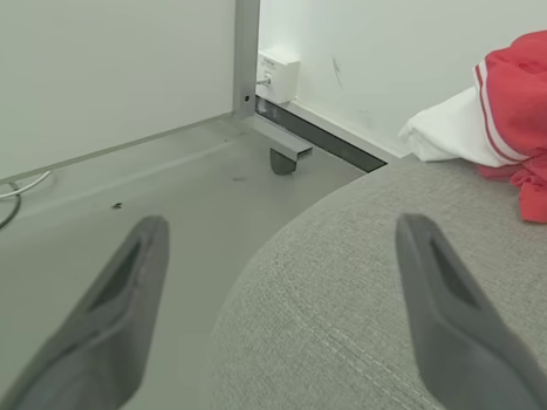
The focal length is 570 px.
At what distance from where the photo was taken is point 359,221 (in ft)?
1.233

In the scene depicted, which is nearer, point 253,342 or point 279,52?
point 253,342

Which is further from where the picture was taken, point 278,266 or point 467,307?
point 278,266

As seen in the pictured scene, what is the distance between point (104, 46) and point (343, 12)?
0.443 m

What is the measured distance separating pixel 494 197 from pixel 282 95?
80.9 cm

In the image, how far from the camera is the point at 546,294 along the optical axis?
12.37 inches

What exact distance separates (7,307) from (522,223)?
577 mm

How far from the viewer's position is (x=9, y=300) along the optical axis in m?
0.684

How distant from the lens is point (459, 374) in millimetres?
79

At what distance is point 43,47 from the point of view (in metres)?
0.749

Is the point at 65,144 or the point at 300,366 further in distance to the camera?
the point at 65,144

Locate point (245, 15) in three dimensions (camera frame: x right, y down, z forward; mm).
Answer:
(-46, -315, 965)

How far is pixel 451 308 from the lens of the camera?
8.4cm

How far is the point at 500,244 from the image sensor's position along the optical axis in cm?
35.0

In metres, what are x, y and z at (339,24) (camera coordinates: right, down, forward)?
(0.120, -0.329, 1.051)

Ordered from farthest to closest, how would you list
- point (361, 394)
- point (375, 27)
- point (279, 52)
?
point (279, 52)
point (375, 27)
point (361, 394)

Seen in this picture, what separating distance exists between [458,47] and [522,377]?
0.906 meters

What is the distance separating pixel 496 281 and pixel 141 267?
0.272 m

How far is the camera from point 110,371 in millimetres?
83

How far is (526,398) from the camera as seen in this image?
6.9cm

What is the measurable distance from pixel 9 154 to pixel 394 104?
62.7 cm

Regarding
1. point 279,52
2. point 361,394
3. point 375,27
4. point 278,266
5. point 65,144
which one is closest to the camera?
point 361,394

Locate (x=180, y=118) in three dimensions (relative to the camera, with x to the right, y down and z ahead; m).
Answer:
(-0.152, -0.142, 0.954)
